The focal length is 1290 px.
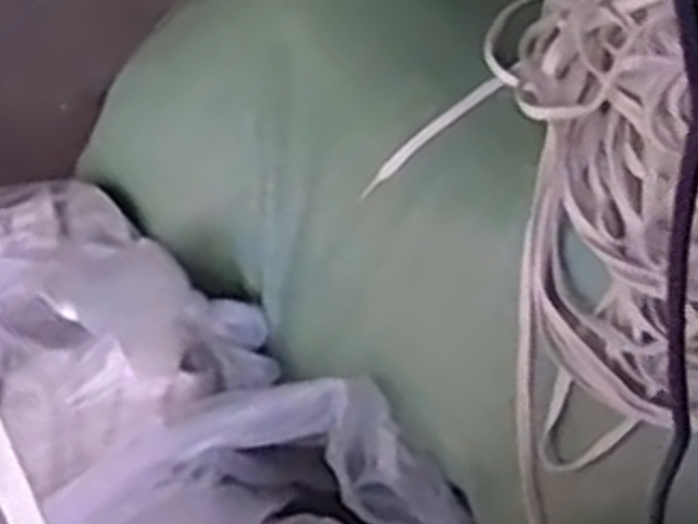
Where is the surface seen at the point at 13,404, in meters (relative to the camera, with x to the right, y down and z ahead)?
(-0.206, 0.088, 0.821)

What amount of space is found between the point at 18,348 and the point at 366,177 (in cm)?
24.0

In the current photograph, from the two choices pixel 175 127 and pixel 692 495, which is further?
pixel 175 127

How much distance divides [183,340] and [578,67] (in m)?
0.312

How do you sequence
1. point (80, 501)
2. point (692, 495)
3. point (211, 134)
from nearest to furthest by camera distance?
1. point (692, 495)
2. point (80, 501)
3. point (211, 134)

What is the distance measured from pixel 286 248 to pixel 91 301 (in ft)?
0.499

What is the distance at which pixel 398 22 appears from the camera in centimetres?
82.9

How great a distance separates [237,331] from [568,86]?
0.921ft

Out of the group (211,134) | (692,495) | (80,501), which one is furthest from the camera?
(211,134)

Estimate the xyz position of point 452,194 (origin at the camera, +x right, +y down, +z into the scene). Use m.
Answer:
(0.064, -0.042, 0.801)

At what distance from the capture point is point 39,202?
0.923 meters

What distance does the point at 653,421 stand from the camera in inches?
27.63

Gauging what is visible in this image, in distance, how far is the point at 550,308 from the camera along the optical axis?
0.719 m

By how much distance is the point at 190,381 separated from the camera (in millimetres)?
812

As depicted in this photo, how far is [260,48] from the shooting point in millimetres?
845

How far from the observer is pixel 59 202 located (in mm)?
922

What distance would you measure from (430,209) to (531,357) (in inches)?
4.94

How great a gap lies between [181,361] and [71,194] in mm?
175

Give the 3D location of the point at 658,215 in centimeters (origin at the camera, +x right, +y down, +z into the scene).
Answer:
(16.7, -2.5, 68.7)

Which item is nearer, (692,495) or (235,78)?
(692,495)

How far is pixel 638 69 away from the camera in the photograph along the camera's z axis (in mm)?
702

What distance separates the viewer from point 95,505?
79.6cm

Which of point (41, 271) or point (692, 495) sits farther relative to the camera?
point (41, 271)
